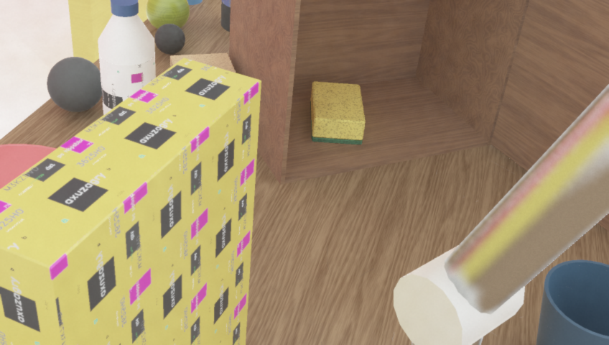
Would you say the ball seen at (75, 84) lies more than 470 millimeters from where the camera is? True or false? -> true
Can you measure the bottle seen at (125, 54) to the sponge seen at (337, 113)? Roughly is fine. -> 254 millimeters
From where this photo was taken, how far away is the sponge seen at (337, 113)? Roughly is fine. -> 902 millimeters
